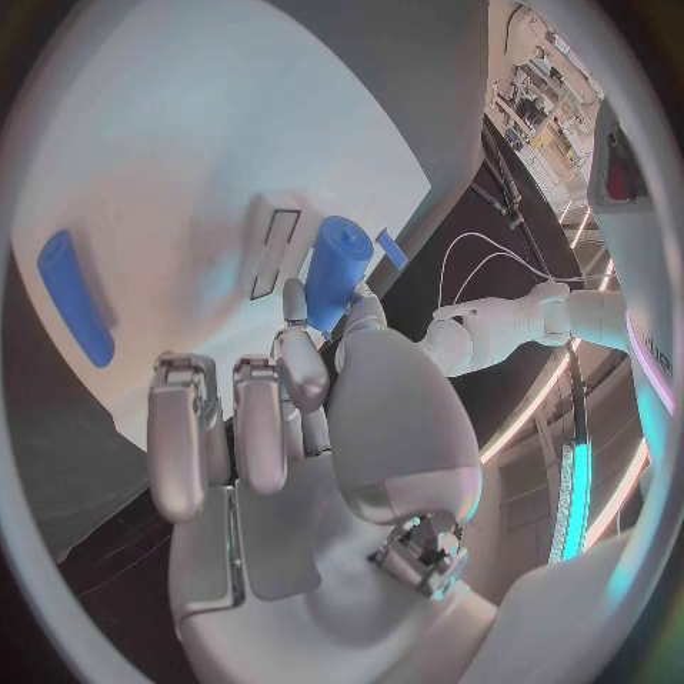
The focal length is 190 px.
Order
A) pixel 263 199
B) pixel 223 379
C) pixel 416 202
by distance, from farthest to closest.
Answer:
1. pixel 416 202
2. pixel 223 379
3. pixel 263 199

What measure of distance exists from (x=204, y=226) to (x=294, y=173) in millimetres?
51

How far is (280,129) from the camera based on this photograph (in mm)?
61

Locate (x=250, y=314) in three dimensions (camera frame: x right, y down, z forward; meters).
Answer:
(-0.075, -0.018, 0.148)

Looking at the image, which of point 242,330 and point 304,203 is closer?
point 304,203

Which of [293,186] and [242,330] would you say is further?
[242,330]

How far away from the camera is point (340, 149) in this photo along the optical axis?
0.304 feet

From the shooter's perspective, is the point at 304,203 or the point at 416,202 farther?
the point at 416,202

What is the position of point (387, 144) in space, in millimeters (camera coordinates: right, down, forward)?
(36, -120, 116)

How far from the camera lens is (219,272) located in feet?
0.305

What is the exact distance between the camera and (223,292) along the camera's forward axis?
0.107m

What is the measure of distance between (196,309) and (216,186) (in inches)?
2.44

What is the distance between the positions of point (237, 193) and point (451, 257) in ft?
2.326

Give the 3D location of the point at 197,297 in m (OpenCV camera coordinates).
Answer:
(-0.083, -0.020, 0.091)

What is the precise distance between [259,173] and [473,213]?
728 millimetres

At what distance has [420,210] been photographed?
29.3 cm

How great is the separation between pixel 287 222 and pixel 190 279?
0.057 meters

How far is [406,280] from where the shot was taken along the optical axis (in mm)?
689

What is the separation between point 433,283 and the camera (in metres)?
0.649

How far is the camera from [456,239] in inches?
22.49

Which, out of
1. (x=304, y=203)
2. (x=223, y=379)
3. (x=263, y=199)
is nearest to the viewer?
(x=263, y=199)

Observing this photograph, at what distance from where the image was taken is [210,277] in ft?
0.298

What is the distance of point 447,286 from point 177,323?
29.13 inches
